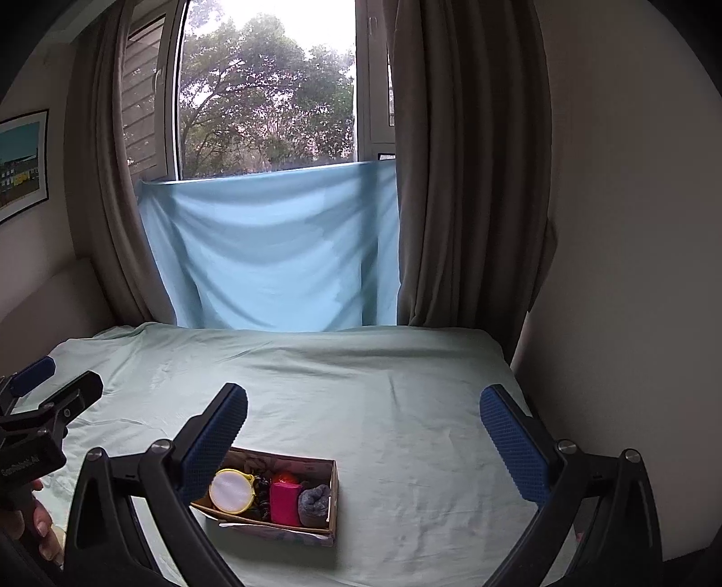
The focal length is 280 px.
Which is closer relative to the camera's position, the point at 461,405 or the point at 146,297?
the point at 461,405

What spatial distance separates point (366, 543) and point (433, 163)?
3.099 ft

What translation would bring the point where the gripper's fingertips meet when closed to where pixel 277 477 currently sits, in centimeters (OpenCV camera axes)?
(-17.2, 31.9, 34.9)

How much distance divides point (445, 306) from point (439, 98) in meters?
0.69

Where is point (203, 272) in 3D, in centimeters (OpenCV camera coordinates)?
(-69.5, -15.4, 108.0)

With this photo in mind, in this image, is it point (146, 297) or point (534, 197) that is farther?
point (146, 297)

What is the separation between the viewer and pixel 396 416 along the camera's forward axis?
67.5cm

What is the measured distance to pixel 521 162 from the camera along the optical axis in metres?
0.67

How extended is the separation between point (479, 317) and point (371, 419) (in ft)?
2.09

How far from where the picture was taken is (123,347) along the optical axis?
0.84m

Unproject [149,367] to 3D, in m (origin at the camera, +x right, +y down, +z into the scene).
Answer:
(-0.784, 0.225, 0.793)

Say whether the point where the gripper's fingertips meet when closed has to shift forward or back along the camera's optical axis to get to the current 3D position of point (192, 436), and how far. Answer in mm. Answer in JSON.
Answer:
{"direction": "back", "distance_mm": 55}

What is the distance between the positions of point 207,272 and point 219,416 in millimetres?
1189

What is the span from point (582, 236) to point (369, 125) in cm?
78.2

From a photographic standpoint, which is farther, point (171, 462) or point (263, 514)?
point (263, 514)

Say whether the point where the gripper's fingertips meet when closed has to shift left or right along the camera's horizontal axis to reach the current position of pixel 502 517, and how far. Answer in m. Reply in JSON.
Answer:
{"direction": "right", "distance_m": 0.302}

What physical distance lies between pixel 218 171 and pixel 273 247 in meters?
0.41

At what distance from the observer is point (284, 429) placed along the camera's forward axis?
0.64 meters

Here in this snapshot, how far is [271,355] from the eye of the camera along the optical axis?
866mm

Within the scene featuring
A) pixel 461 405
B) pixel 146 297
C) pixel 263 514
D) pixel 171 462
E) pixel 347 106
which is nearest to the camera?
pixel 171 462

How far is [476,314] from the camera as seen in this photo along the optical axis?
1034 mm

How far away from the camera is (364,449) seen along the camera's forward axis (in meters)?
0.59

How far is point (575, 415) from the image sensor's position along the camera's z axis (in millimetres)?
616

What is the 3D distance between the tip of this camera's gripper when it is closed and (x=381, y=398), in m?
0.64

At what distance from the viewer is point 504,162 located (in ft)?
2.34

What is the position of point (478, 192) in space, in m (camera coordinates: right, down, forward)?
(0.375, -0.362, 0.762)

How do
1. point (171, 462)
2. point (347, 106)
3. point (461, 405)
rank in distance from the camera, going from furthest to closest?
point (347, 106)
point (461, 405)
point (171, 462)
